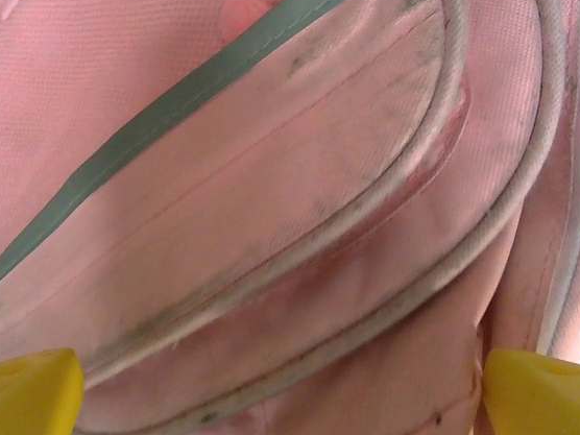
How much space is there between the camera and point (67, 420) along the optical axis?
86 millimetres

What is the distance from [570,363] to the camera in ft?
0.274

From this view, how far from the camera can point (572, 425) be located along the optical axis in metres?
0.069

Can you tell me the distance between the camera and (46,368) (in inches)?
3.12

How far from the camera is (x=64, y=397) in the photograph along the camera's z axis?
8.5cm

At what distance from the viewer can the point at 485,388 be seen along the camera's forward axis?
96 mm
